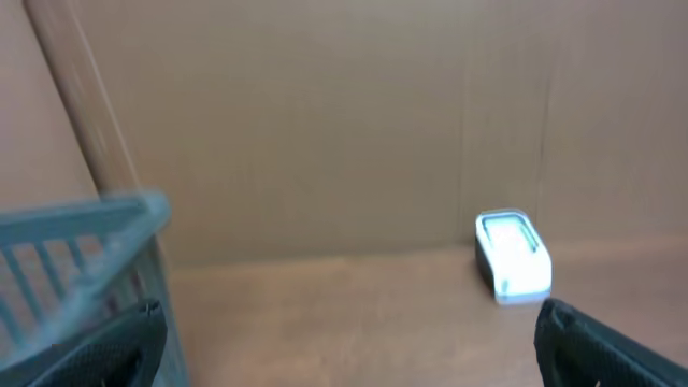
Question: Of the two, point <464, 20> and point <54, 126>, which one is farther back? Use a full sentence.
Answer: Between point <464, 20> and point <54, 126>, the more distant from the lens is point <54, 126>.

Question: How far is point <549, 294> from me, looking through this camera? Use a full sentence.
Answer: The camera sees point <549, 294> at a depth of 55.5 cm.

Question: Depth to point <589, 41>, please. Use a full sentence.
Answer: Point <589, 41> lies at roughly 55.1 cm from the camera.

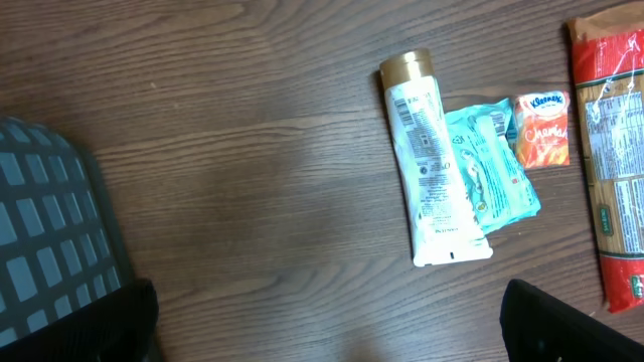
Question: How far is point <168, 179> from me, looking through this camera? Use a full sentence.
Answer: The camera sees point <168, 179> at a depth of 34.0 cm.

Question: Depth to point <234, 222>, please. Use a full sentence.
Answer: Point <234, 222> lies at roughly 34.5 cm from the camera.

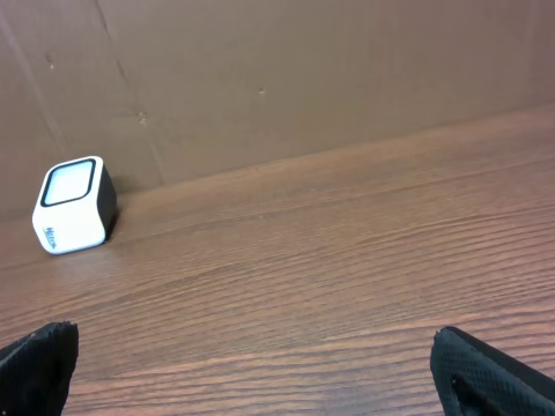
Question: How far is point <483, 234> from me, looking through this camera? Use a full sentence.
Answer: The camera sees point <483, 234> at a depth of 38.2 cm.

Question: Depth to point <219, 265>, please. Use a full sentence.
Answer: Point <219, 265> lies at roughly 41.3 cm from the camera.

